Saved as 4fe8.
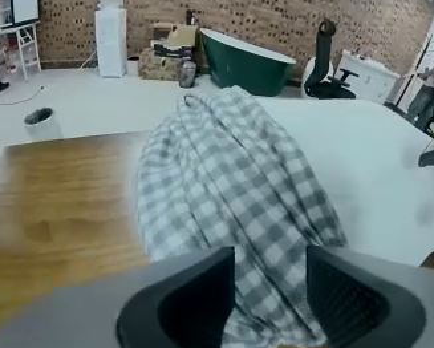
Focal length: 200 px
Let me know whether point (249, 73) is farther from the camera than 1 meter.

yes

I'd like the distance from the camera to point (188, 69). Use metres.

2.27

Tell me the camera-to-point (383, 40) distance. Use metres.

2.38

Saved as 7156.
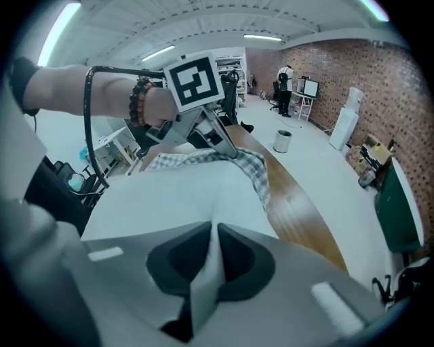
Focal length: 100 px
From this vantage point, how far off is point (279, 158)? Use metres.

1.38

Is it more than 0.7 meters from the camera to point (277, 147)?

yes

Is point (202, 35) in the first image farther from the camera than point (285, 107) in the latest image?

no

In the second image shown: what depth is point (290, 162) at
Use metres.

1.30

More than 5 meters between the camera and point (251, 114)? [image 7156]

no

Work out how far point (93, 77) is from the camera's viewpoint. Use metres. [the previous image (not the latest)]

2.34

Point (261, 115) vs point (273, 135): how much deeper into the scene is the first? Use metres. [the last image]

0.78

